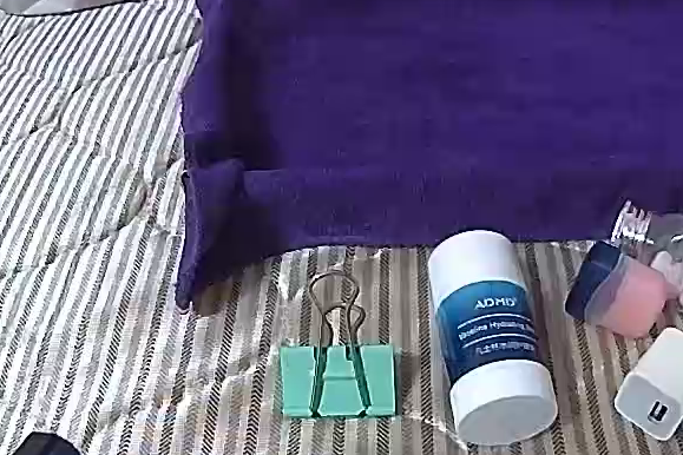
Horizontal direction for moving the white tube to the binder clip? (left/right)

left

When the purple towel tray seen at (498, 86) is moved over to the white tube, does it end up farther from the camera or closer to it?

closer

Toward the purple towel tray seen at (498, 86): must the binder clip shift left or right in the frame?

right

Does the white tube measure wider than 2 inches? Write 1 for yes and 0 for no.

0

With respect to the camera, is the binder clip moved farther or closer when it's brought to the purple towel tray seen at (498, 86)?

farther

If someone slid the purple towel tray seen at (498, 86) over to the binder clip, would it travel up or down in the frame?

down

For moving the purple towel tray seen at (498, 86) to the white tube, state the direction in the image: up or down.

down

